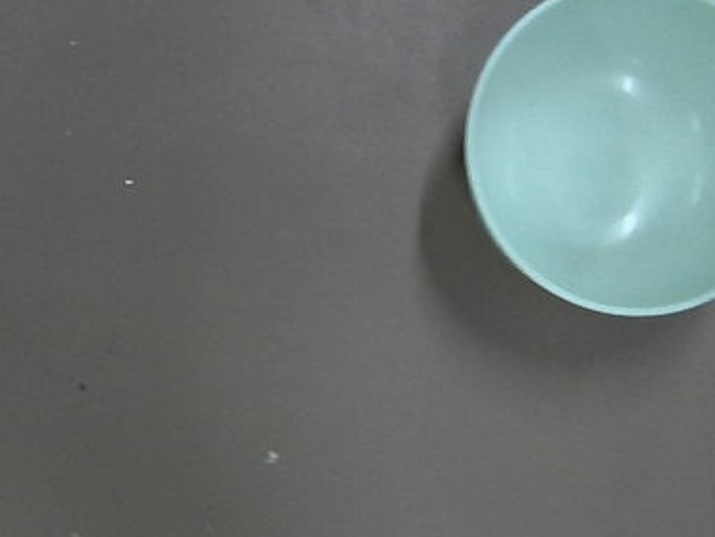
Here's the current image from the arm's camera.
How far into the scene is the point at column 575, row 393, counting from the camera? Report lengths in mm. Use a full sentence.
From the look of it, the point at column 575, row 393 is 397 millimetres from the camera.
What's the distance to the point at column 224, row 395 from the camera position? Report lengths in mm. Use a full sentence.
From the viewpoint of this photo, the point at column 224, row 395 is 384 millimetres away.
What distance is the point at column 664, row 460 from the camera at? Report lengths in mm. Use a full sentence.
From the look of it, the point at column 664, row 460 is 399 millimetres from the camera.
How far back from the lens is the point at column 586, row 465? Report lengths in mm. Use a full sentence.
Along the camera's viewing axis, the point at column 586, row 465 is 396 millimetres out.
Kindly provide the distance between the point at column 575, row 393 and the point at column 547, row 158. Report lengths in mm. Use a full sentence.
Measured in 3D, the distance from the point at column 575, row 393 to the point at column 547, row 158 is 106 millimetres.
